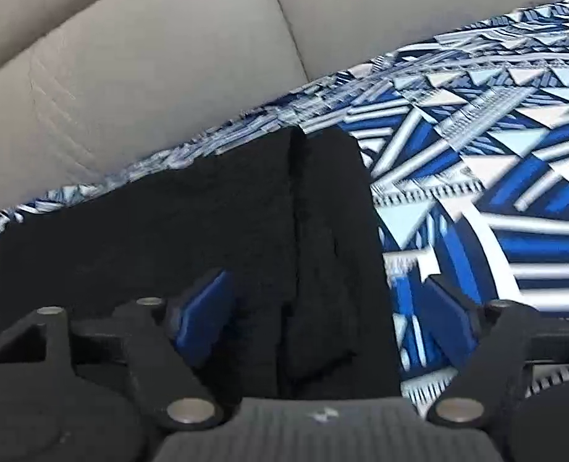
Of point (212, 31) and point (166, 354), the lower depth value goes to point (166, 354).
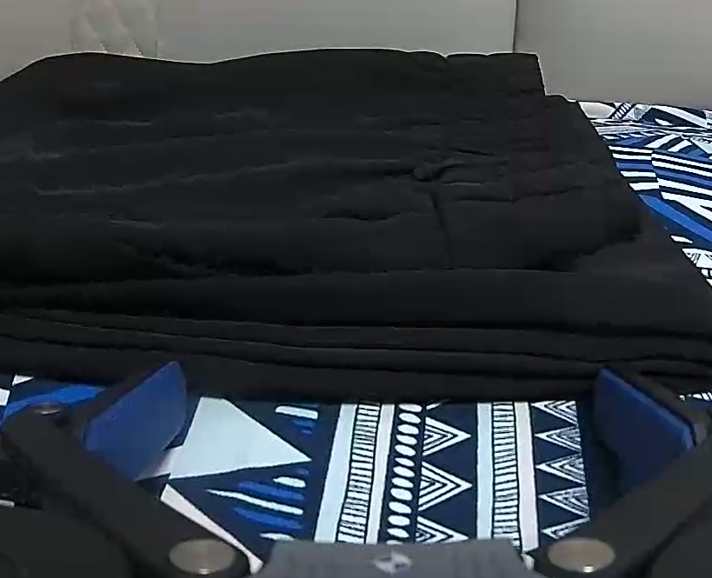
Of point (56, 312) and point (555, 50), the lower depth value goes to point (56, 312).
